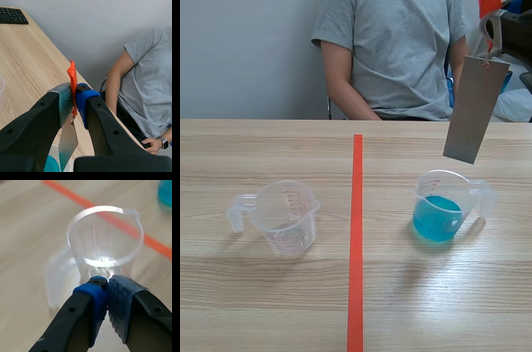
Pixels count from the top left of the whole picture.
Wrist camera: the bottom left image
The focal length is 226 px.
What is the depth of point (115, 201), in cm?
45.5
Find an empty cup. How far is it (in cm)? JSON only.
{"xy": [105, 244], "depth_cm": 34.0}
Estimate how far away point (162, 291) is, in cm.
32.4
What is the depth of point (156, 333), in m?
0.073
